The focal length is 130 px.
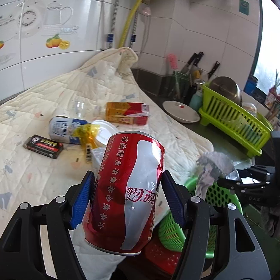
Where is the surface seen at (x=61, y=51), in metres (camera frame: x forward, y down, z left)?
(0.345, -0.331, 0.283)

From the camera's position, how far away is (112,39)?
1.479 feet

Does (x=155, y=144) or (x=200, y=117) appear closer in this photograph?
(x=155, y=144)

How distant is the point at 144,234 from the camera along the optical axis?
8.3 centimetres

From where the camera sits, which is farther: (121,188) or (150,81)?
(150,81)

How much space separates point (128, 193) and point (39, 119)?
44.0cm

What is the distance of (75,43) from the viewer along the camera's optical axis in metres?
0.370

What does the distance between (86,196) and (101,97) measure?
0.446m

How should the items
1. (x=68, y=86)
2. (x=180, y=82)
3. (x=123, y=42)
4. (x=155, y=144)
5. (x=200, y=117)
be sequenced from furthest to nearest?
(x=180, y=82)
(x=200, y=117)
(x=123, y=42)
(x=68, y=86)
(x=155, y=144)

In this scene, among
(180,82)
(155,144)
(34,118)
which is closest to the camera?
(155,144)

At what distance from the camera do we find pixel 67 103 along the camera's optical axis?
42.1 centimetres

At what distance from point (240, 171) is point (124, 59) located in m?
0.519

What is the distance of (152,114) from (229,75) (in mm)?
605

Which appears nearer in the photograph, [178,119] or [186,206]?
[186,206]

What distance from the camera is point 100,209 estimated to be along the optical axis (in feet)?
0.277

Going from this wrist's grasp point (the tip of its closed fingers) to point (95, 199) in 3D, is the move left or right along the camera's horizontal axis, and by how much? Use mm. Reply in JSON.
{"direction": "left", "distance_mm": 22}

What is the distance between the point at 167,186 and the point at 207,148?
1.253 feet

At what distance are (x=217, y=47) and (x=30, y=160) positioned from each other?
104.6 centimetres

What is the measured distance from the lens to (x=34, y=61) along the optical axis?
0.934 ft

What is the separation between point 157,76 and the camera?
68.6 centimetres

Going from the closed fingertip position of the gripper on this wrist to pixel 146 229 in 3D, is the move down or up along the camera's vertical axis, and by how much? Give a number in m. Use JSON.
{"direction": "down", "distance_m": 0.035}

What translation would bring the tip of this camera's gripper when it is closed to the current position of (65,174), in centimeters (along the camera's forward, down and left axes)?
(13.0, 4.6, 15.7)

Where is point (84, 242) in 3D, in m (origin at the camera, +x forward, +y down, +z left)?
(0.166, 0.183, 0.092)

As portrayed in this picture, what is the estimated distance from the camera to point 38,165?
25.3 centimetres

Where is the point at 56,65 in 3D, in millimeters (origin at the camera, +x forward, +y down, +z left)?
(365, -282, 305)

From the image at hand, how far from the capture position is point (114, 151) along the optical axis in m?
0.113

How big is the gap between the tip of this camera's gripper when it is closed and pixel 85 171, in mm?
192
